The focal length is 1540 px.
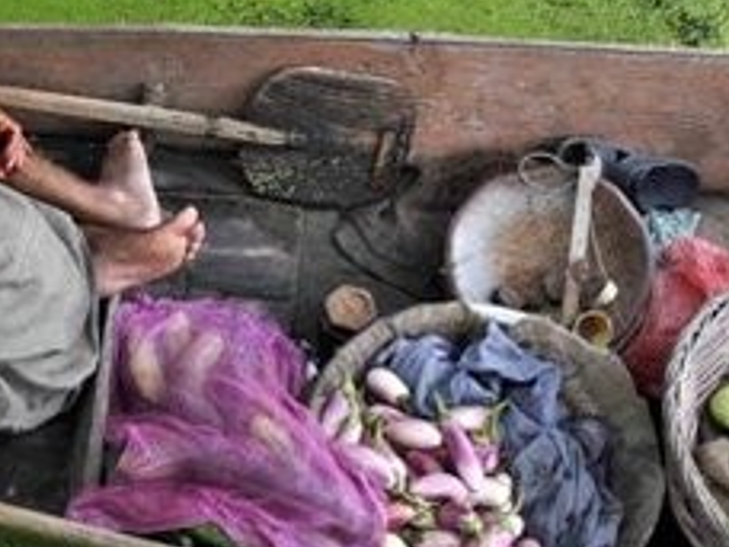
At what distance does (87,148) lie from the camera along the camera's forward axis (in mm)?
2686

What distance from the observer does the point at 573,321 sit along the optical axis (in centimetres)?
251

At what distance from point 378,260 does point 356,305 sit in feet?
0.54

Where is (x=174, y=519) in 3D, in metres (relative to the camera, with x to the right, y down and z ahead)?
(-0.27, 0.36, 2.20)

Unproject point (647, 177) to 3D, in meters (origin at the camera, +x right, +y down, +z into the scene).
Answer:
(0.46, -0.16, 2.65)

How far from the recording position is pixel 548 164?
265cm

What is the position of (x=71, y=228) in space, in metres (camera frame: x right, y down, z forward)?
(-0.47, -0.07, 2.45)

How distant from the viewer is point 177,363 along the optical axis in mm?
2384

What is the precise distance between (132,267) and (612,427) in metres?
0.79

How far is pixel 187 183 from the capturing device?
2711 mm

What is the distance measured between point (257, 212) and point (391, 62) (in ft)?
1.18

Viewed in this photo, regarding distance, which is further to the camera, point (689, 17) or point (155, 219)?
point (689, 17)

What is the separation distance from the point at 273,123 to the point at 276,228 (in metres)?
0.19

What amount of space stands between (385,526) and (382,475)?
0.28ft

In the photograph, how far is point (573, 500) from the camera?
2.26m

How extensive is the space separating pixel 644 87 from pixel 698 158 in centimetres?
18

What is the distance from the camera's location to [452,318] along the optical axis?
2.43 metres

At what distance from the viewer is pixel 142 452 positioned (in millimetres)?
2280

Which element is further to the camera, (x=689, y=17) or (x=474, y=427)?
(x=689, y=17)

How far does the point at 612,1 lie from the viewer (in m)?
3.12
